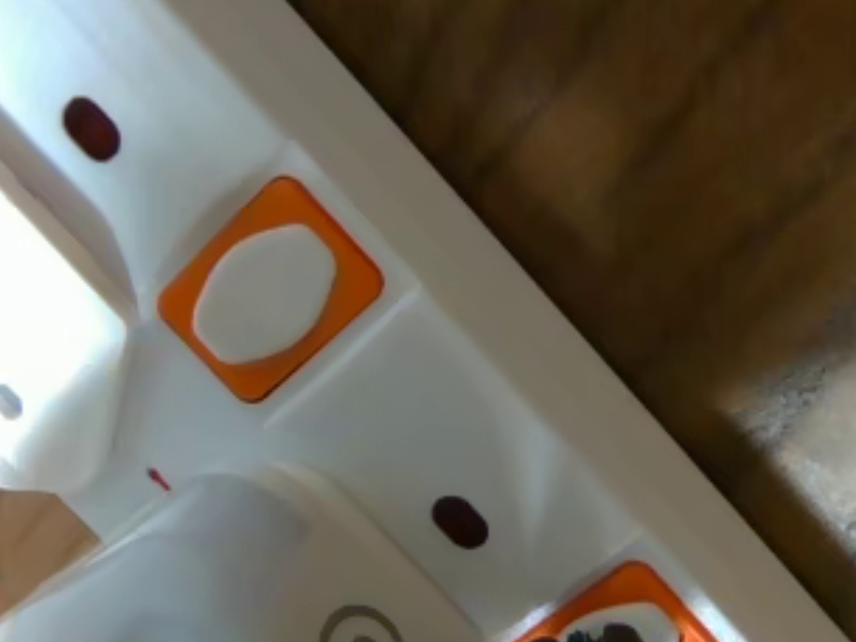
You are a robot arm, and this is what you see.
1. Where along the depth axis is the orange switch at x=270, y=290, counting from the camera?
9.5 cm.
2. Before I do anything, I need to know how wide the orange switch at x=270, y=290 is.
1.6 cm.
